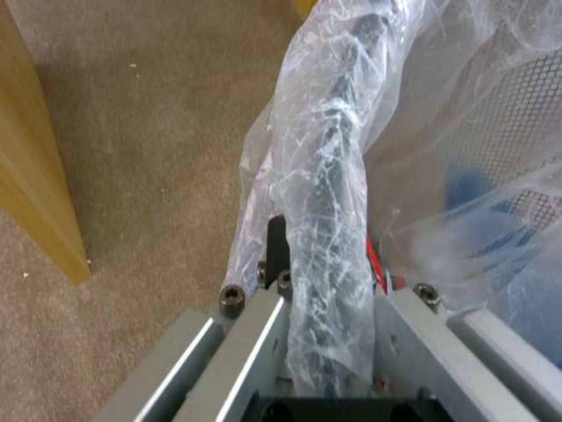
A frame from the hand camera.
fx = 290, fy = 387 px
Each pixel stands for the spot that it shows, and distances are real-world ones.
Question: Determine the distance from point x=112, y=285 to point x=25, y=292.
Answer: 0.117 meters.

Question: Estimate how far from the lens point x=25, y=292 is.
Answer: 0.426 meters.

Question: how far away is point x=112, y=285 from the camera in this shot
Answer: 0.454 meters.

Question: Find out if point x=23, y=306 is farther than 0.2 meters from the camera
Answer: Yes.

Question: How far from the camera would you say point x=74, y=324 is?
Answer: 0.423 meters.

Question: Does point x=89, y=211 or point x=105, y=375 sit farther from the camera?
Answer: Point x=89, y=211.

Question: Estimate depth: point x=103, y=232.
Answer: 0.483 meters.

